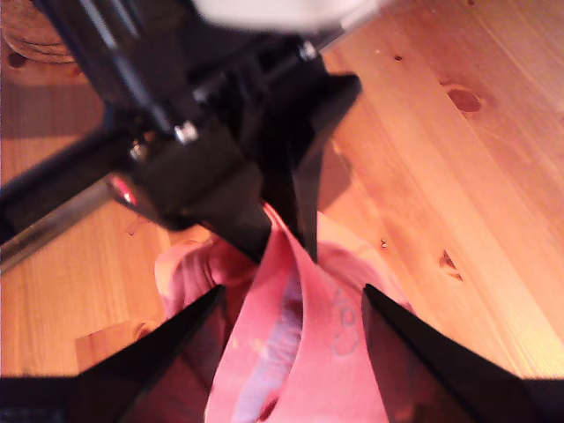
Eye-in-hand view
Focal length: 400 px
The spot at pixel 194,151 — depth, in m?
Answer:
0.10 meters
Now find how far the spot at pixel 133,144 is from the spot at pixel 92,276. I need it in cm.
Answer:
29 centimeters
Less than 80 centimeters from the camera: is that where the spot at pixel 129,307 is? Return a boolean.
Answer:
True
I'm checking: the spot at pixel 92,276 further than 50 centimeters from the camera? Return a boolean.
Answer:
False
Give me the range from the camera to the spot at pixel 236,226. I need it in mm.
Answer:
129 millimeters
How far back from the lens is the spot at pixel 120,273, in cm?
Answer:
36 centimeters
